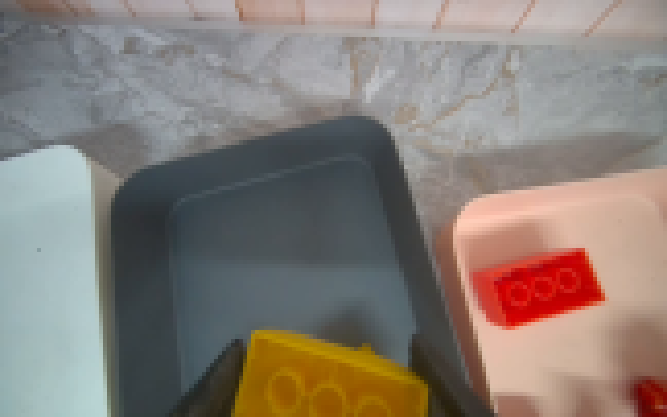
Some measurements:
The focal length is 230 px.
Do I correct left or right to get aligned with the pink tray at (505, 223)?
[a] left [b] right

b

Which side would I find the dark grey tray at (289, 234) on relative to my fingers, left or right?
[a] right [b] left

b

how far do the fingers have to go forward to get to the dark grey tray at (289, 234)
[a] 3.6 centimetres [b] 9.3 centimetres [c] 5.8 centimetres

b

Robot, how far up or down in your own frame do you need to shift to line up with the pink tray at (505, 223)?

0.5 centimetres up

